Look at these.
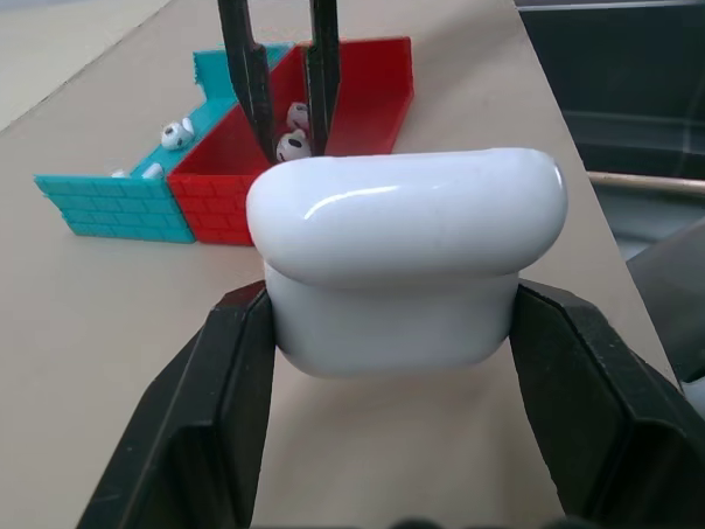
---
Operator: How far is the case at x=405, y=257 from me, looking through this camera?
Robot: 0.071m
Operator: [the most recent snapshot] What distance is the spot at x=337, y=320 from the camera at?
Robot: 0.087m
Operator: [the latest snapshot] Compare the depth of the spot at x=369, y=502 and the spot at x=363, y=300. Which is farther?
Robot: The spot at x=369, y=502
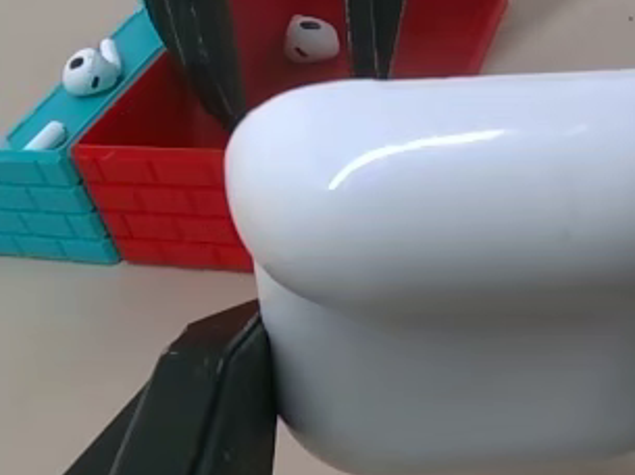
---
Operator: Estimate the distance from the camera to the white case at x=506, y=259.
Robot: 0.072m
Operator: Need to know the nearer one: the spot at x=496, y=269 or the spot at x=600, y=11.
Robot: The spot at x=496, y=269
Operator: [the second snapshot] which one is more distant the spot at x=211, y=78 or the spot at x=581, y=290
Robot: The spot at x=211, y=78
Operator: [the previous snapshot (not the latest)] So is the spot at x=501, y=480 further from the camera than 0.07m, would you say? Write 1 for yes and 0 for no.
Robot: 1
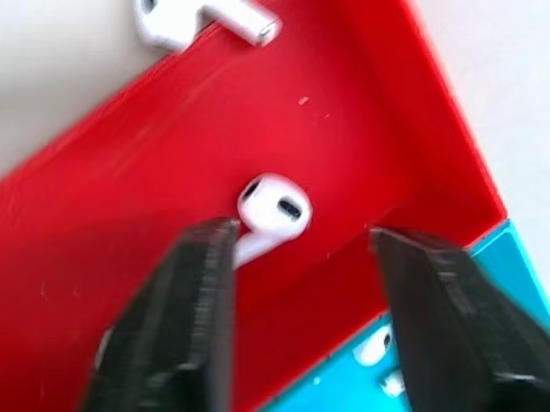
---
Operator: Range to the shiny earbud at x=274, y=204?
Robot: 0.127m
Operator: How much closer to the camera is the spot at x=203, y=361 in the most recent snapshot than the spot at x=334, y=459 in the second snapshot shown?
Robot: 0.036m
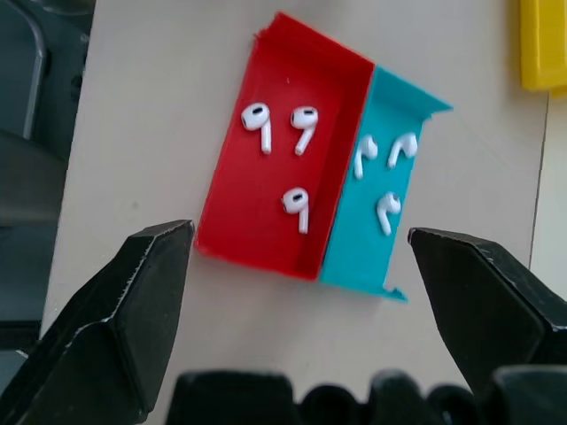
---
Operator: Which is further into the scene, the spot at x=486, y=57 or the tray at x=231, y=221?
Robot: The spot at x=486, y=57
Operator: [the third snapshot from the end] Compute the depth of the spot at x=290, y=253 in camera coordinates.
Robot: 0.075m
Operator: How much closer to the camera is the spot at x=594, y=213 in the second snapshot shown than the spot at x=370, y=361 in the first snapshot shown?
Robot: 0.025m
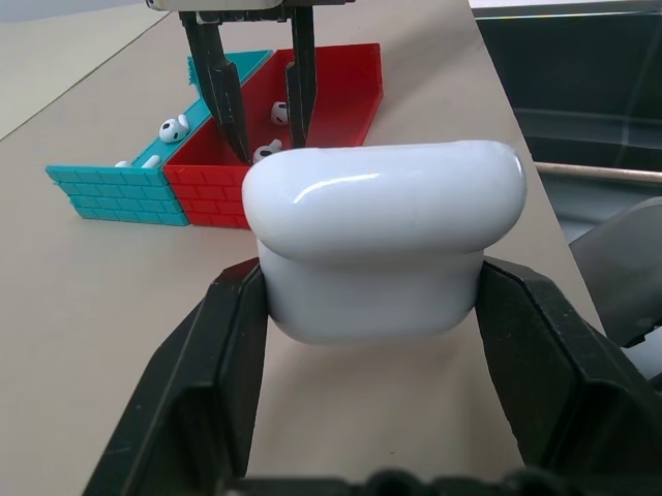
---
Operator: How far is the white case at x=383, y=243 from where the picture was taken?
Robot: 0.071m
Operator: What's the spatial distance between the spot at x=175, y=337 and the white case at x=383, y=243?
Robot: 0.039m
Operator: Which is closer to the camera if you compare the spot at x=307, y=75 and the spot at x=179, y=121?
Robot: The spot at x=307, y=75
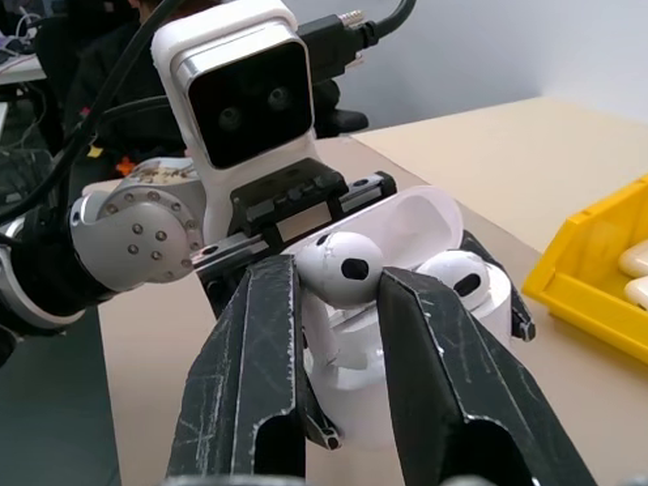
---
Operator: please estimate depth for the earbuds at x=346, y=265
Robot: 0.094m
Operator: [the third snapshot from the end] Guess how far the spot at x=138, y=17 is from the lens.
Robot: 0.207m
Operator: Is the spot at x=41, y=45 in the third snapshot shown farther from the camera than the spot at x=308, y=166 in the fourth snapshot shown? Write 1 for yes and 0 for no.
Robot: 0
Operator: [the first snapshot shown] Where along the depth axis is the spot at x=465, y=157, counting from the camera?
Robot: 0.073m
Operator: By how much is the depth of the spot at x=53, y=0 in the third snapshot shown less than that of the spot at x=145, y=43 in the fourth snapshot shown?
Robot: 0.097m
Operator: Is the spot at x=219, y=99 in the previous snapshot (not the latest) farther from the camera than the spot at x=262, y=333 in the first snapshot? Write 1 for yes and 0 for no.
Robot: 1
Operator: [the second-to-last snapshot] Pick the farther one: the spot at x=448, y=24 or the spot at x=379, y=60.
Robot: The spot at x=448, y=24
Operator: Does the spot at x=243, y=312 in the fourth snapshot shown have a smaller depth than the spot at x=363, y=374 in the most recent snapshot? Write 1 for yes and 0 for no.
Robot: 0
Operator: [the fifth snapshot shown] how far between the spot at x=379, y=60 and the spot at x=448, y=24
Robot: 0.147m
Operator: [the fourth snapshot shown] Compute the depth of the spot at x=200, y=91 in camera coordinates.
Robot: 0.220m
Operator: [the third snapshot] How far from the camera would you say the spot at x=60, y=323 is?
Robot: 0.132m
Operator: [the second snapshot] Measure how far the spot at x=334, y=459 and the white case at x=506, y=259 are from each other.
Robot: 0.039m
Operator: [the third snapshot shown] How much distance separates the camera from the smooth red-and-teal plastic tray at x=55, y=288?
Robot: 0.129m
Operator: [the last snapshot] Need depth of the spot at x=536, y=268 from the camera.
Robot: 0.378m
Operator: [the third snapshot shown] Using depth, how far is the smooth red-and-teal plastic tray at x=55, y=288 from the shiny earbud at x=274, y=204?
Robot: 0.059m
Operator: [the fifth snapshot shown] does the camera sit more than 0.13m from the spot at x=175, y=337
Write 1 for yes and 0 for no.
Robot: 0
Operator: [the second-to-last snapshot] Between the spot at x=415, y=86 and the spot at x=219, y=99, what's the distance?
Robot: 0.142m
